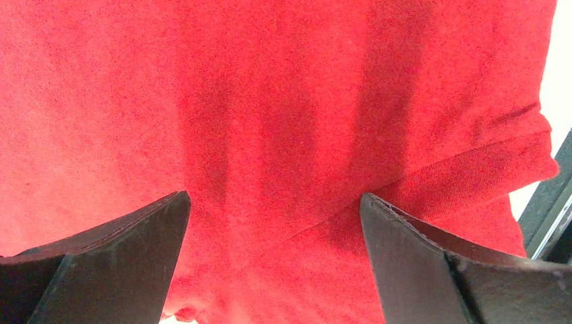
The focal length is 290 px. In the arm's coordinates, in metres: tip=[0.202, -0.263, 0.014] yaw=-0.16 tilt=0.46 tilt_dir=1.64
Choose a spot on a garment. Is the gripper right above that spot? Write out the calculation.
Garment: at (280, 107)
Spot straight below the gripper: (274, 198)
Gap right in the image ≈ 0.004 m
Gap up in the image ≈ 0.047 m
Image right, in the arm's axes = (cos(yaw), sin(yaw)) = (cos(-0.16), sin(-0.16)) = (0.987, -0.159)
Image up, in the arm's axes = (-sin(yaw), cos(yaw)) = (0.159, 0.987)
Move = gap right × image right + gap up × image up = 0.004 × (0.987, -0.159) + 0.047 × (0.159, 0.987) = (0.011, 0.046) m
Goal = tip + move = (0.202, -0.263) + (0.011, 0.046) = (0.213, -0.217) m
Distance to move = √(0.011² + 0.046²) = 0.047 m
Lined up (within 0.02 m)? 0.047 ≥ 0.02, so no
